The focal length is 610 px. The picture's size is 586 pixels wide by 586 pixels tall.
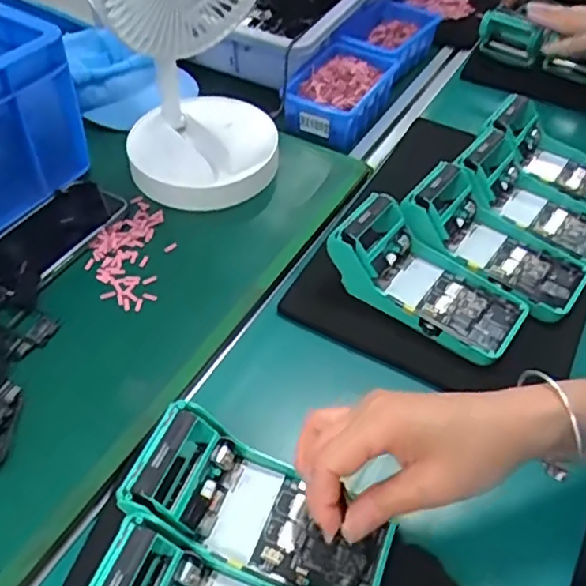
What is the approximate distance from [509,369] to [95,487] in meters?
0.335

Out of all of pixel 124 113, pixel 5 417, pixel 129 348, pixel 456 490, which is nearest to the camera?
pixel 456 490

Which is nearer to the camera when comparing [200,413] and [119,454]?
[200,413]

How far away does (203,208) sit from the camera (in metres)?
0.616

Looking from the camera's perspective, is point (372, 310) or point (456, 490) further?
point (372, 310)

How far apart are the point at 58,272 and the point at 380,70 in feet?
1.512

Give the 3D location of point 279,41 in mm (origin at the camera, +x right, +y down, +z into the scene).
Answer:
(-16, -294, 708)

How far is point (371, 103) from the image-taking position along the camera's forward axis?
0.710 m

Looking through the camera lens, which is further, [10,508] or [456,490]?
[10,508]

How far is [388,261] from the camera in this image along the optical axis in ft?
1.759

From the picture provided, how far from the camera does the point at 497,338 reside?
50.7 cm

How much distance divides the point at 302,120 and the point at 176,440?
1.470 ft

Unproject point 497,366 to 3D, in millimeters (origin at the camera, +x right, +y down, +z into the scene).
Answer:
(168, 60, 495)

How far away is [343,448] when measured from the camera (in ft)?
1.065

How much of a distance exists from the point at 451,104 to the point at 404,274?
0.349 m

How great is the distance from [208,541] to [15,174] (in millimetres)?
378

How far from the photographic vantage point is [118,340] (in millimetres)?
509

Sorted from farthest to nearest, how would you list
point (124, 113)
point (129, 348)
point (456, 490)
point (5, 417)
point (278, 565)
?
point (124, 113) → point (129, 348) → point (5, 417) → point (278, 565) → point (456, 490)

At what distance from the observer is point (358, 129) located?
27.76 inches

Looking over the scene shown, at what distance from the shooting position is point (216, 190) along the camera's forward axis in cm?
60.9

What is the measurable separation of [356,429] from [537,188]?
414mm

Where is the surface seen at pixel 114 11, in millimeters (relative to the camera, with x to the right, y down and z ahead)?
(-147, -232, 498)

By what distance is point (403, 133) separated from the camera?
68.8 cm
